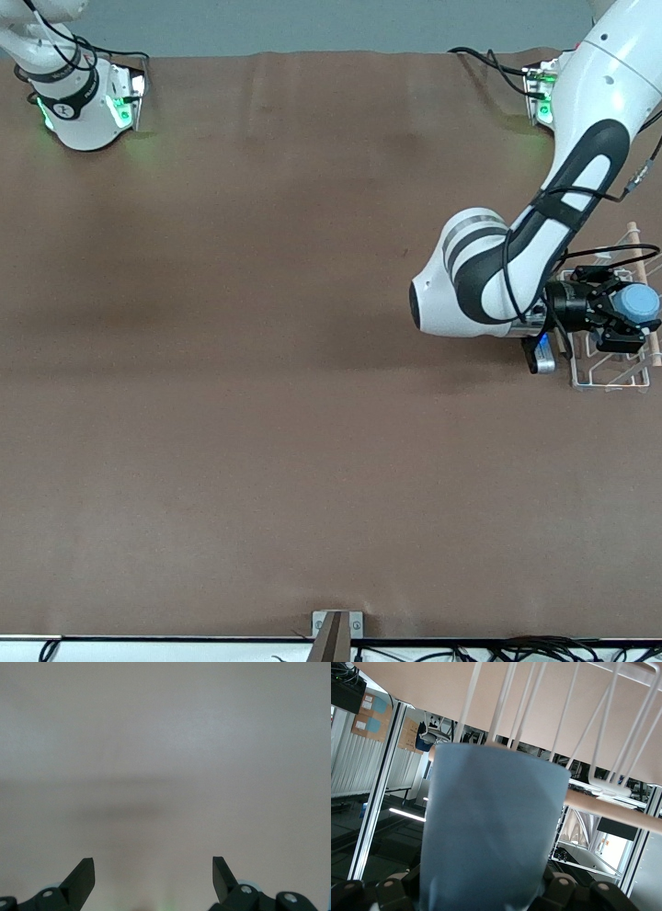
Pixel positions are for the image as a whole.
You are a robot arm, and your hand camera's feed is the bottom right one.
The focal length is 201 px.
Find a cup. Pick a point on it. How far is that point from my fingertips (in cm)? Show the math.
Where the fingertips would meet: at (485, 864), depth ≈ 16.4 cm
Cup: at (489, 834), depth ≈ 9.0 cm
Forward = object depth - fingertip depth = 9.0 - 16.4 = -7.4 cm
Right of the fingertips ≈ 0.6 cm
Down from the fingertips ≈ -4.2 cm
Distance = √(forward² + right² + down²) = √((-7.4)² + 0.6² + (-4.2)²) = 8.5 cm
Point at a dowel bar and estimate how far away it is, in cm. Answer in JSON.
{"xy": [613, 810], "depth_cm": 17.5}
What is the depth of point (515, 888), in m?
0.099
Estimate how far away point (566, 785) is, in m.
0.106
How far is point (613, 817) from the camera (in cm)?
17.7
